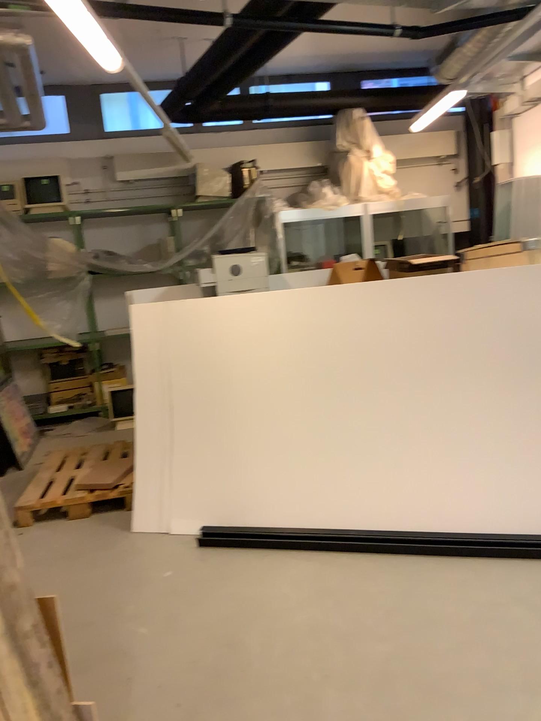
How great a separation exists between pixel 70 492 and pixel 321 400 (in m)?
1.82

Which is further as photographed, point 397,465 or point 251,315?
point 251,315

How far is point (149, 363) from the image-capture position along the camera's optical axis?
12.1ft

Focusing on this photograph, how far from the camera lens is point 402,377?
3229 mm

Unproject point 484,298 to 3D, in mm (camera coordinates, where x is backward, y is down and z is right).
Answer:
(-3043, -275, 1095)

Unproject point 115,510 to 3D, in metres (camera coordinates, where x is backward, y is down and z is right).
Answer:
(-3.95, 1.04, -1.01)

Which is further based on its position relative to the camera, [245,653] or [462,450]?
[462,450]

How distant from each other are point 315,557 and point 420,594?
604mm

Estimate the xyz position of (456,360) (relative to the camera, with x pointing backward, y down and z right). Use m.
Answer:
(-3.13, 0.04, 0.98)

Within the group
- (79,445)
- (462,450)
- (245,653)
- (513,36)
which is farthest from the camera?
(79,445)

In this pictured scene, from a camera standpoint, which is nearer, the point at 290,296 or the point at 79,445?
the point at 290,296

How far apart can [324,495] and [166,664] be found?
129 centimetres

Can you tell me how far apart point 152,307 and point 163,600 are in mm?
1696

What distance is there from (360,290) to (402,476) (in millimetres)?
1034

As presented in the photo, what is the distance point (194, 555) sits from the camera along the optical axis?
323cm

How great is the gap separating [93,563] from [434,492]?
186 centimetres

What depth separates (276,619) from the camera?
2590mm

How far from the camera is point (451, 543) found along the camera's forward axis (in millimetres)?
3029

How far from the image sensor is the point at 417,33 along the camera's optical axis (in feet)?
13.5

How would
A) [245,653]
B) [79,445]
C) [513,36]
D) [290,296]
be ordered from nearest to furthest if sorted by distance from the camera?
1. [245,653]
2. [290,296]
3. [513,36]
4. [79,445]

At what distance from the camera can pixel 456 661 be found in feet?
7.29

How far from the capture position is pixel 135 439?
3.64m

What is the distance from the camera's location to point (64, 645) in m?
2.50
